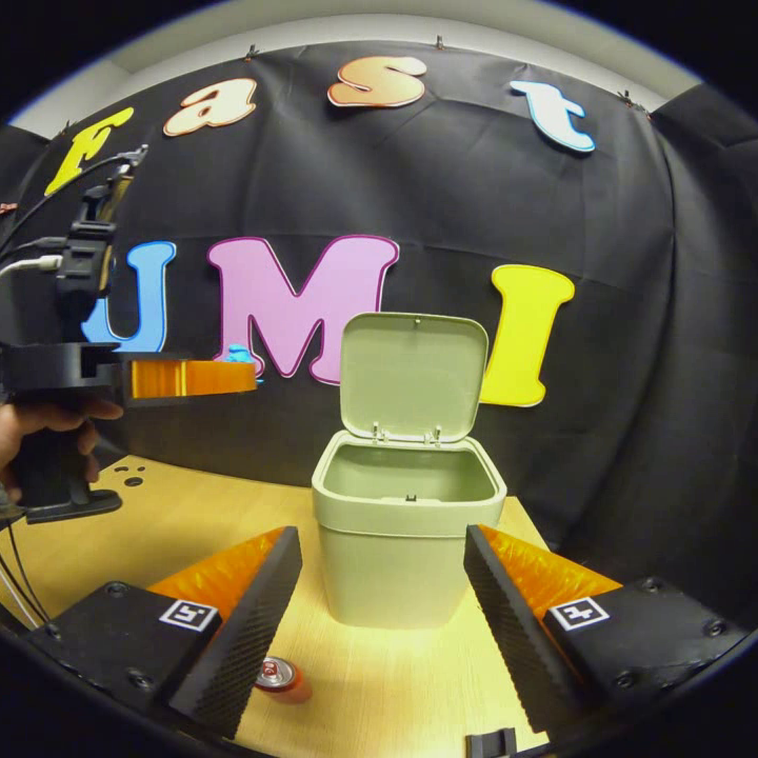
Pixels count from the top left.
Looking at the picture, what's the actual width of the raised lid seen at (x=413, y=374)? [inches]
7.5 in.
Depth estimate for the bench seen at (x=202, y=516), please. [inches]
23.4 in.
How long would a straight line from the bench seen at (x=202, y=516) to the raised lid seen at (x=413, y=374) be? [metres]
0.547 m.
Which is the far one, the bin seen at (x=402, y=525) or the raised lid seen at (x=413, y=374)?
The raised lid.
